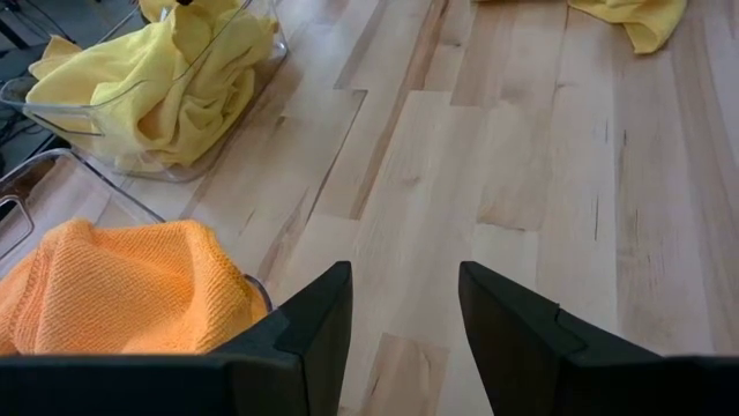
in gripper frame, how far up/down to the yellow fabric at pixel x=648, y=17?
It's 4.1 in up in the gripper's frame.
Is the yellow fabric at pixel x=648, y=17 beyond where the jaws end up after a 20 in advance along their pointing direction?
nope
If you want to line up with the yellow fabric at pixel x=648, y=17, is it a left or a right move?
I'd say right.
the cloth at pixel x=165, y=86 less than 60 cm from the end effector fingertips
yep
